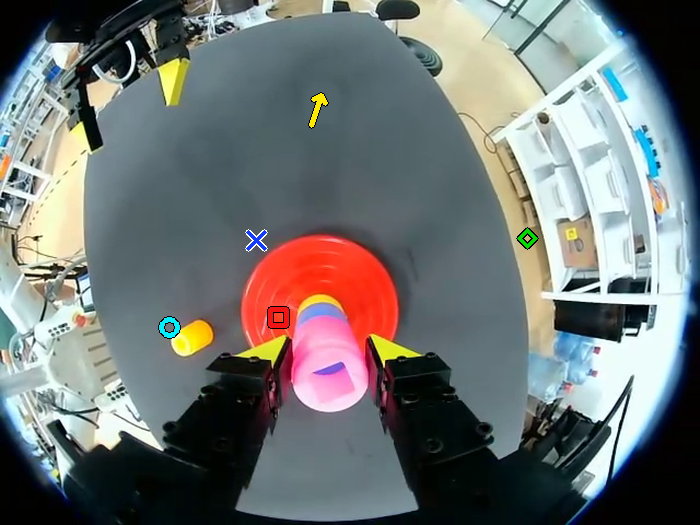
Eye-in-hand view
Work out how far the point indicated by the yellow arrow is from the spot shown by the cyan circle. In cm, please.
37.4 cm

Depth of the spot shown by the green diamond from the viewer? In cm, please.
107.4 cm

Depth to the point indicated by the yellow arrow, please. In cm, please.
26.4 cm

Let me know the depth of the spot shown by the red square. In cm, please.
22.4 cm

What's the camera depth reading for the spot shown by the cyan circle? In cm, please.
23.2 cm

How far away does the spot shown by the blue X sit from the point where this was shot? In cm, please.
24.8 cm

